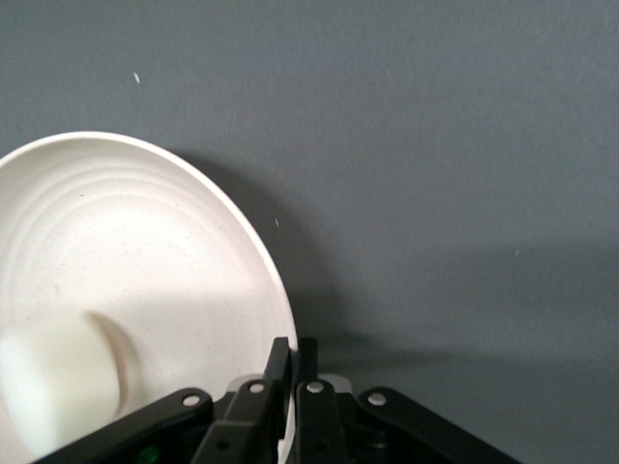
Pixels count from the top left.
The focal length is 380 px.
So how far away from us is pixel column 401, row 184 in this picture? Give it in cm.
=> approximately 17.1 cm
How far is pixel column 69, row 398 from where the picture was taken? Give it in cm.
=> approximately 20.0 cm
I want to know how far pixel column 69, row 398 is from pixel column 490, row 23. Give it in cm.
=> approximately 27.6 cm
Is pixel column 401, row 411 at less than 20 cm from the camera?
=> yes
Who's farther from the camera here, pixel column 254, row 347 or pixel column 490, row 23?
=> pixel column 254, row 347
